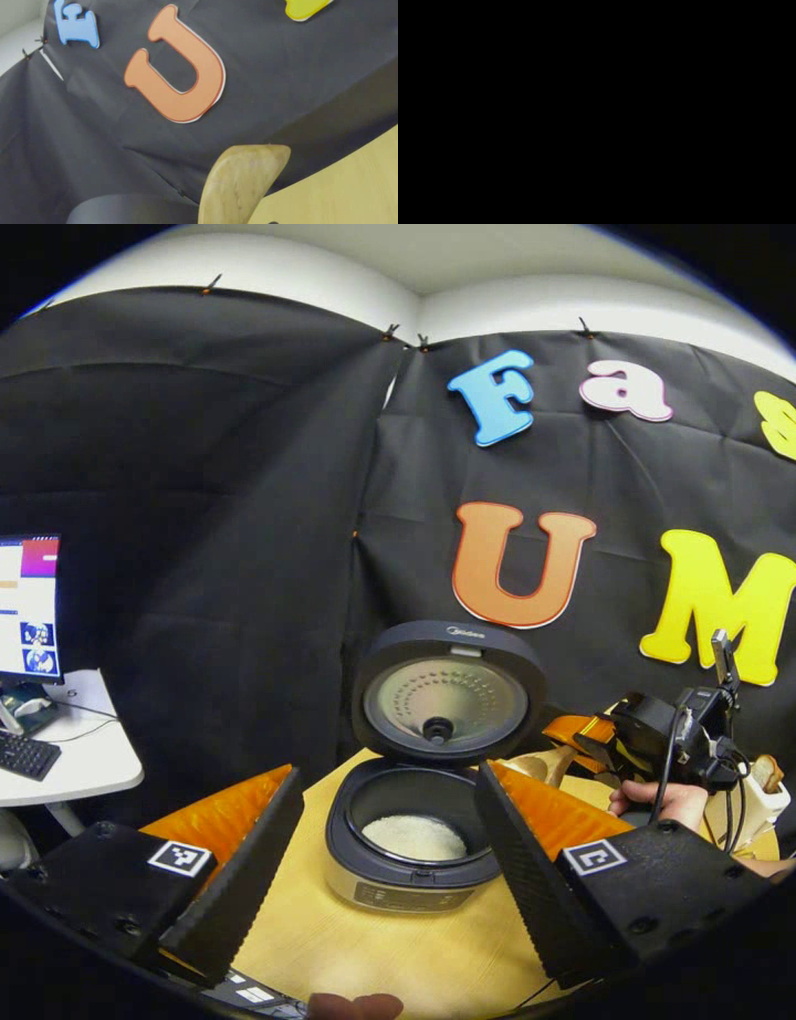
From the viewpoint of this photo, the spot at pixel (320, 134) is 502 mm away.
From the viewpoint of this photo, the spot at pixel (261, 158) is 80 mm away.
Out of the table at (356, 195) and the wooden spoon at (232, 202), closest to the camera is the wooden spoon.
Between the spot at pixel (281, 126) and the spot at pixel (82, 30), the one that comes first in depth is the spot at pixel (281, 126).
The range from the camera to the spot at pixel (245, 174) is 78 mm.
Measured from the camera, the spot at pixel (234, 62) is 493 mm away.
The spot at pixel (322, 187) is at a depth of 439 mm.
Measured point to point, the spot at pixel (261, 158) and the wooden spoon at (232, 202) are 24 mm apart.
